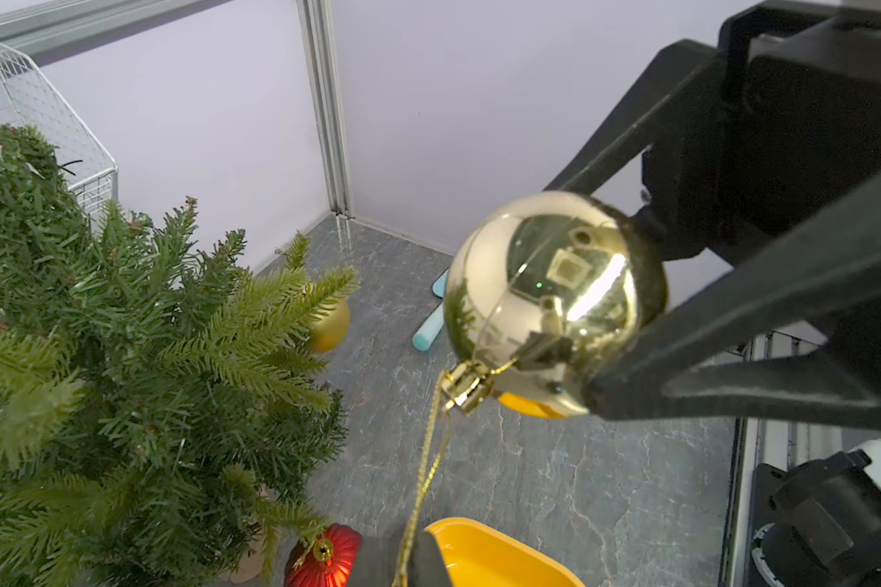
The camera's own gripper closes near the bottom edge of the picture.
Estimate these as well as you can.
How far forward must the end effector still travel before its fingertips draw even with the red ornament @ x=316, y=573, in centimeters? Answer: 10.6 centimeters ahead.
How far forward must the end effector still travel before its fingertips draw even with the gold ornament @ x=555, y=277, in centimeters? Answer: 3.5 centimeters ahead.
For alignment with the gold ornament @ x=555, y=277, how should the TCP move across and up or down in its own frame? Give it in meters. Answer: To center the gold ornament @ x=555, y=277 on the tool axis, the gripper moves 0.040 meters right and 0.046 meters up.
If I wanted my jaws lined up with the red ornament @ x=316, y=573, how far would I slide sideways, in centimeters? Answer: Roughly 4.1 centimeters left for the red ornament @ x=316, y=573.
